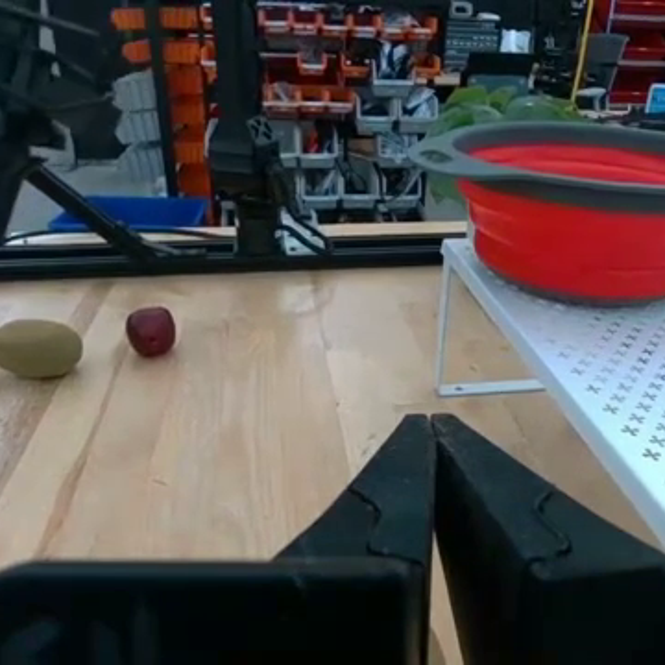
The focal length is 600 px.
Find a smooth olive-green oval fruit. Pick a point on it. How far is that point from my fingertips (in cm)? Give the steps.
Where the fingertips would meet: pixel (425, 436), depth ≈ 10.9 cm
Smooth olive-green oval fruit: pixel (36, 344), depth ≈ 50.1 cm
Ahead = object depth − fingertip depth = 50.1 − 10.9 = 39.2 cm
Right of the fingertips ≈ -29.2 cm
Down from the fingertips ≈ -1.1 cm
Distance = √(ahead² + right² + down²) = √(39.2² + (-29.2)² + (-1.1)²) = 48.9 cm
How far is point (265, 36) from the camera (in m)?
2.198
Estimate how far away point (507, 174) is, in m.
0.300
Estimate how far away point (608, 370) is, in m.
0.291
